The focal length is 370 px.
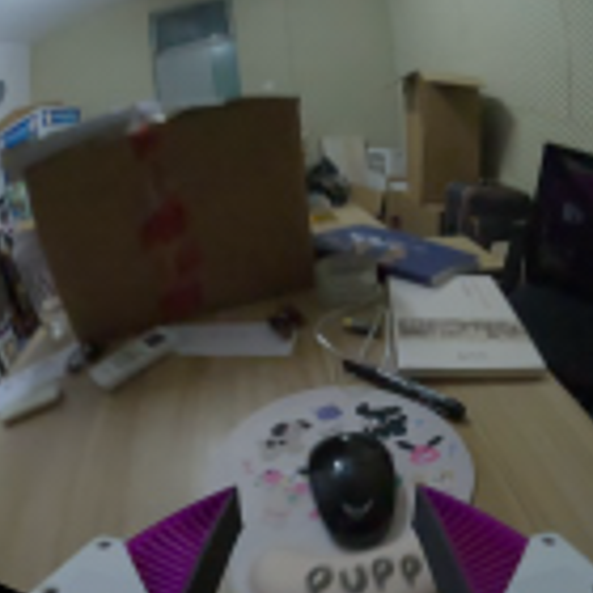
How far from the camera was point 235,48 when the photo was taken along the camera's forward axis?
316.8 centimetres

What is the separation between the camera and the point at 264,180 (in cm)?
52.2

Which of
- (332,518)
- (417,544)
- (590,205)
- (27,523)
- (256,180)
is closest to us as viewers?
(417,544)

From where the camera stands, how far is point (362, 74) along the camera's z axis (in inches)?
133.18

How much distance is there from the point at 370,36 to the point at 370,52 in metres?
0.23

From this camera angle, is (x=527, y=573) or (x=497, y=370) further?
(x=497, y=370)

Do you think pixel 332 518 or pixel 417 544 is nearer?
pixel 417 544

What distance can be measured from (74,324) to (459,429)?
567 millimetres

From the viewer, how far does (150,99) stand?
3271mm

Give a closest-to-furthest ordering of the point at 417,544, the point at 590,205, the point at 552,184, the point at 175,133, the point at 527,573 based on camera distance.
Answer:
the point at 527,573, the point at 417,544, the point at 175,133, the point at 590,205, the point at 552,184

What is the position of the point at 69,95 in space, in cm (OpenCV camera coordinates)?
(-254.6, -237.8, 305.1)

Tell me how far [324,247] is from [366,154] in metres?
3.06

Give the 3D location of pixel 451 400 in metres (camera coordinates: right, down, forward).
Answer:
(0.148, 0.096, 0.323)

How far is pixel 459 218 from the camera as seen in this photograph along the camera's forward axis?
1720 mm

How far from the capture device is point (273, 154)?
1.672ft

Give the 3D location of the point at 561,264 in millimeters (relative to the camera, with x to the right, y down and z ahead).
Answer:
(919, -148, 1058)

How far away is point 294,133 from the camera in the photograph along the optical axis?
506 mm

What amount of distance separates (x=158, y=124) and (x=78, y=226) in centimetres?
18.4

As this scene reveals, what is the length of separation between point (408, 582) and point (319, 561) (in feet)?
0.20

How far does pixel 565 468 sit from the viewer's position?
237 mm

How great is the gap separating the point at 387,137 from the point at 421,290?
12.107 feet

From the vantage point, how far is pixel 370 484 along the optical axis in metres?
0.23

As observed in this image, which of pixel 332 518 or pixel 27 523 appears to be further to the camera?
pixel 27 523
